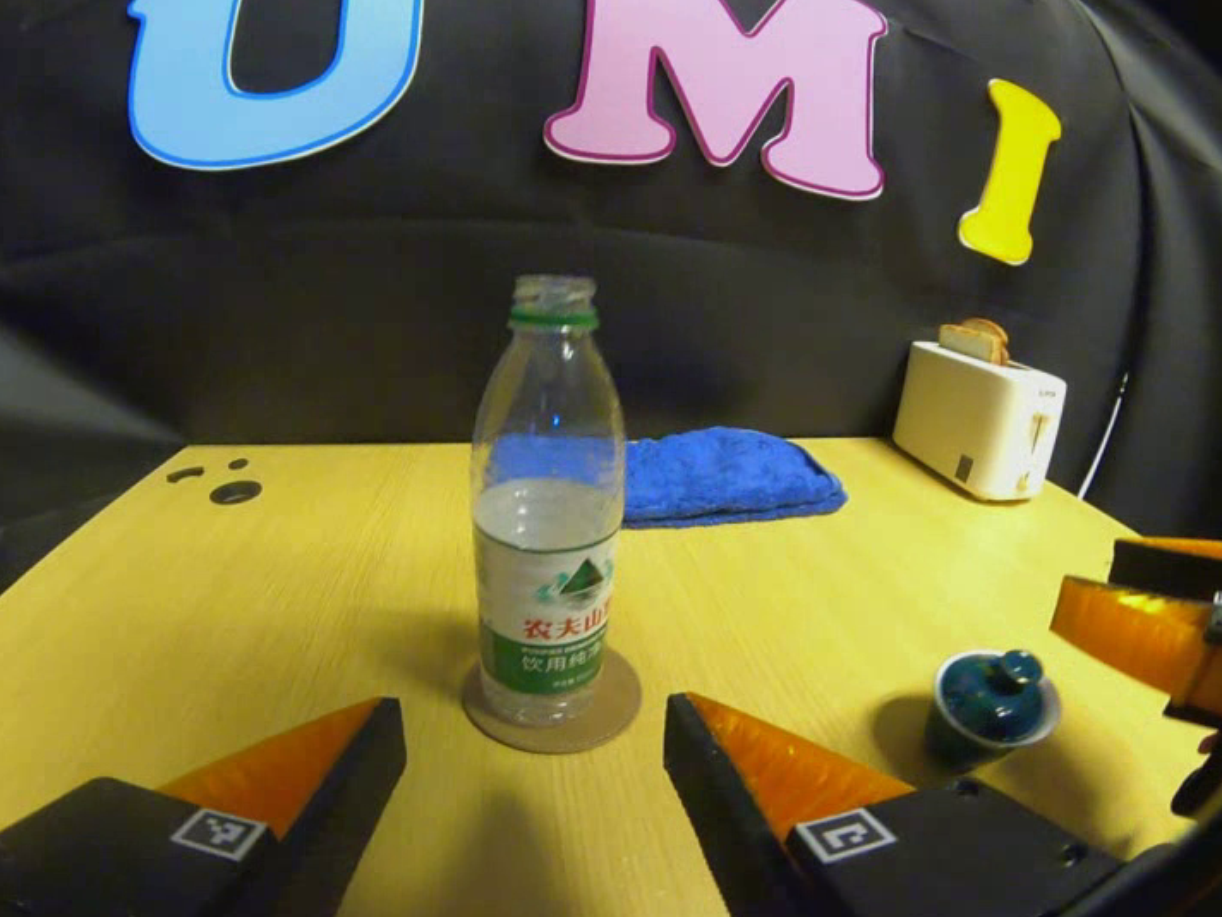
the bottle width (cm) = 5
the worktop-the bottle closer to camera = bottle
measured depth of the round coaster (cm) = 23
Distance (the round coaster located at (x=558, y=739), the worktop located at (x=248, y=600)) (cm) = 23
